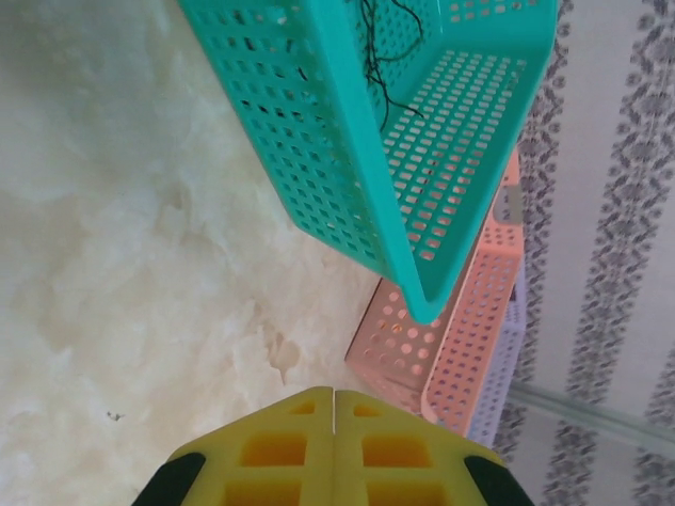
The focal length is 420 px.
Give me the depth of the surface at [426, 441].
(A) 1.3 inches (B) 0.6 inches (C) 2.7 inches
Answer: C
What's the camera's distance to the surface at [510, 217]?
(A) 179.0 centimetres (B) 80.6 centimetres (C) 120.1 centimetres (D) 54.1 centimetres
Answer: D
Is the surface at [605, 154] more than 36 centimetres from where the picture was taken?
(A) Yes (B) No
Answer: A
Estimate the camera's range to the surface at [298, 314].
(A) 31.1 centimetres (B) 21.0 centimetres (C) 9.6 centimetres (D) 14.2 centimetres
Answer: A
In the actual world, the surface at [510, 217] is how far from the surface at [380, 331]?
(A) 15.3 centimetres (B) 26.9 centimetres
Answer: B
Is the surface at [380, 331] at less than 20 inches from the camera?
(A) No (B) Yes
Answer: B
